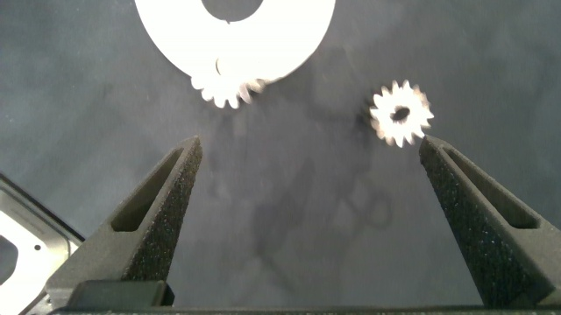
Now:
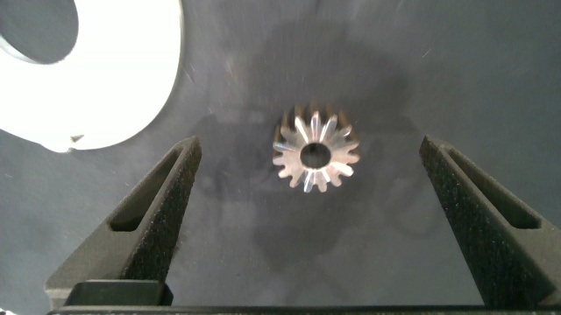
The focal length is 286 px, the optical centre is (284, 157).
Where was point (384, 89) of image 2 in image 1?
[445, 87]
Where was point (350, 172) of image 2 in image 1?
[420, 134]
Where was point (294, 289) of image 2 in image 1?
[340, 244]
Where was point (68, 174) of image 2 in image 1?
[198, 107]
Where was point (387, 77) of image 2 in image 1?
[449, 79]
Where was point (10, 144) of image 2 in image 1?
[166, 75]
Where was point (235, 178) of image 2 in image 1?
[325, 134]
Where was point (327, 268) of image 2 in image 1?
[371, 227]
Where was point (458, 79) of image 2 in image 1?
[493, 89]
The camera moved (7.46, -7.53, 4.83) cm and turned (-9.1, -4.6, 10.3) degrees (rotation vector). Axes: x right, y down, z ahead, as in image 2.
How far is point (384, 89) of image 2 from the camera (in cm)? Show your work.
In image 1: (445, 87)
Lens distortion: small
Without the rotation = (445, 87) rotated by (9.1, 4.6, -10.3) degrees = (467, -2)
Shift in y = -2 - 89 = -91 px
Pixels from centre = -2 - 157 = -159 px
Depth = (focal length * move down - pixels from centre * move ahead) / shift = (286 * (-7.53) - (-159) * 4.83) / (-91) = (-2153.58 - (-767.97)) / (-91) = -1385.61 / (-91) = 15.2 cm
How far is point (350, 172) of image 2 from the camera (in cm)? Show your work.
In image 1: (420, 134)
Lens distortion: small
Without the rotation = (420, 134) rotated by (9.1, 4.6, -10.3) degrees = (443, 57)
Shift in y = 57 - 172 = -115 px
Pixels from centre = 57 - 157 = -100 px
Depth = (focal length * move down - pixels from centre * move ahead) / shift = (286 * (-7.53) - (-100) * 4.83) / (-115) = (-2153.58 - (-483)) / (-115) = -1670.58 / (-115) = 14.5 cm
